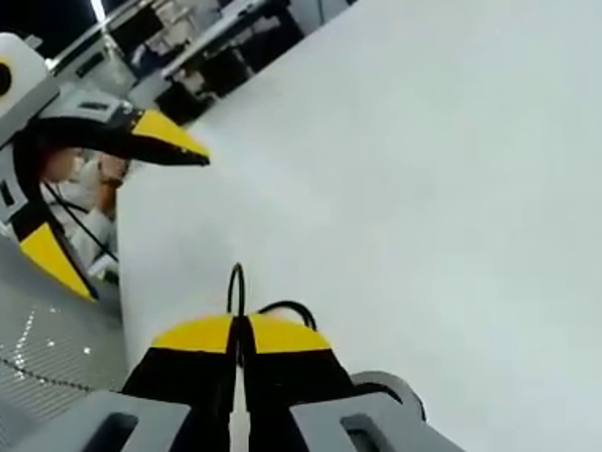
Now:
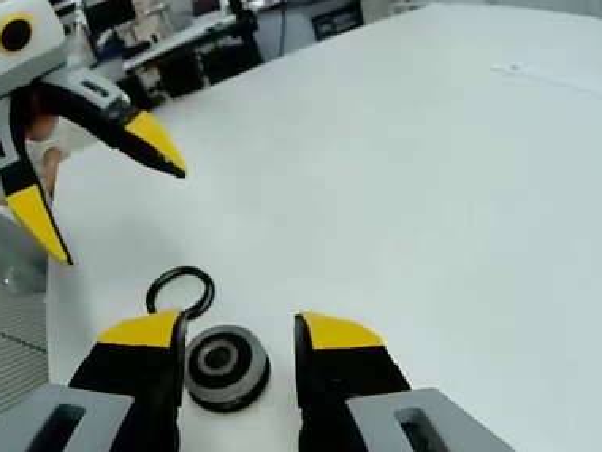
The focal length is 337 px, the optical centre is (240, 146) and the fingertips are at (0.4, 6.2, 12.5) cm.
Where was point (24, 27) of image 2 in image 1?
[3, 71]
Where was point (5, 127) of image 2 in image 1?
[11, 174]
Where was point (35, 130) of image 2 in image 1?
[50, 170]
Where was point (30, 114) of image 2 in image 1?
[41, 155]
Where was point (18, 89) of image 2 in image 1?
[17, 133]
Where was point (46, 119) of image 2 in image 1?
[58, 155]
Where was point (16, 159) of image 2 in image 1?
[25, 202]
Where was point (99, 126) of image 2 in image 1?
[108, 141]
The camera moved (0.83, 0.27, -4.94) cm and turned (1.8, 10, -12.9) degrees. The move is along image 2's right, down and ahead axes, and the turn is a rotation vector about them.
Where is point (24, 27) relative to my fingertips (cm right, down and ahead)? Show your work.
In image 1: (3, 71)
Lens distortion: too large to triangulate
Depth ≈ 17.4 cm
Right of the camera ≈ -13.9 cm
Down from the camera ≈ -7.6 cm
Offset = (right, down, depth) − fingertips = (-13.9, -7.6, 17.4) − (0.4, 6.2, 12.5) = (-14.3, -13.8, 4.9) cm
Would closing now pinch that exact spot? no
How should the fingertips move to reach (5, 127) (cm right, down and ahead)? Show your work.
In image 1: (11, 174)
Lens distortion: too large to triangulate
Depth ≈ 17.5 cm
Right of the camera ≈ -14.8 cm
Down from the camera ≈ -1.2 cm
Offset = (right, down, depth) − fingertips = (-14.8, -1.2, 17.5) − (0.4, 6.2, 12.5) = (-15.2, -7.4, 5.0) cm
Would closing now pinch that exact spot? no
